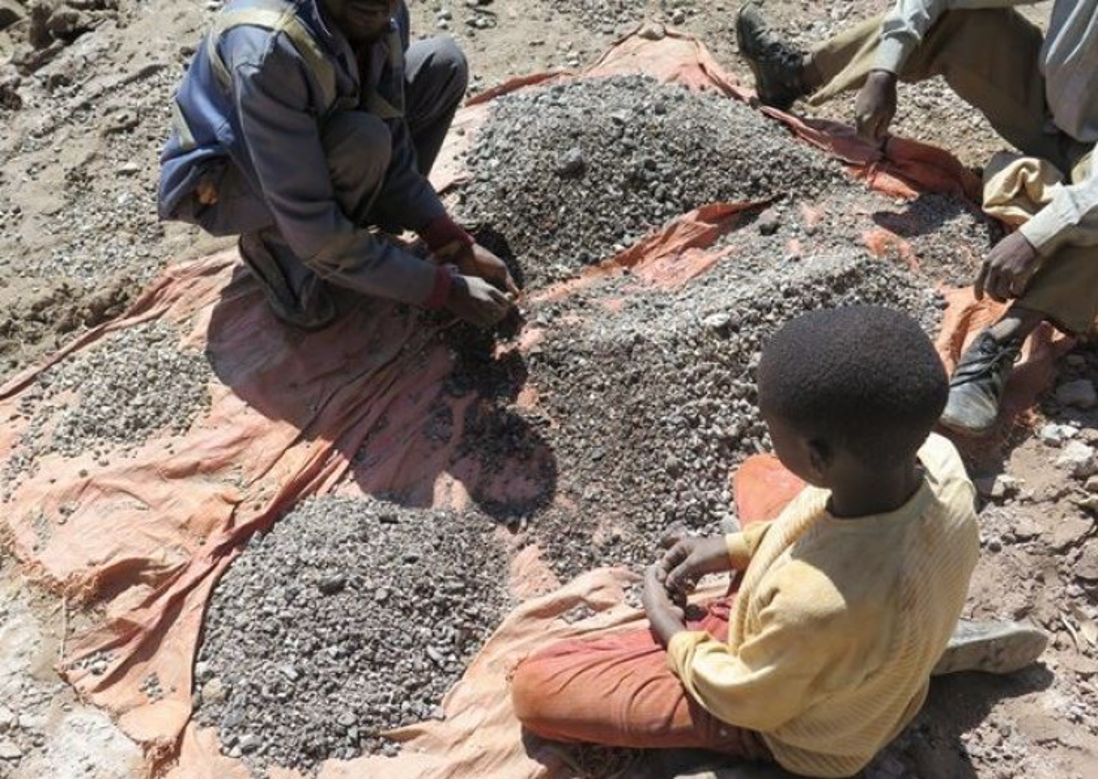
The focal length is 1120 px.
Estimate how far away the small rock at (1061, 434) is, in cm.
276.0
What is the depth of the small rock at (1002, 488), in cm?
268.0
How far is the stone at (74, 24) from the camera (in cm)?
458.2
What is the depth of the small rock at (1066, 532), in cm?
255.5
